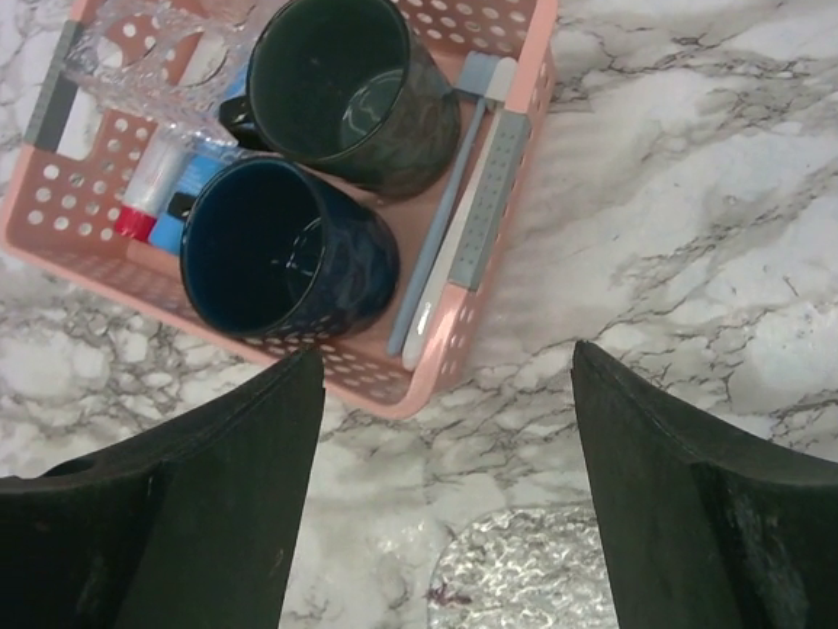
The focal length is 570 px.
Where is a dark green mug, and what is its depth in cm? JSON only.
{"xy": [350, 98], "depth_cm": 33.9}
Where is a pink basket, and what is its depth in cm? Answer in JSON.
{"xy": [466, 7], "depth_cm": 29.1}
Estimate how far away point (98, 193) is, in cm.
37.5
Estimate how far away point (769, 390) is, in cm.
27.9
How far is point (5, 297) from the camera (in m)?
0.446
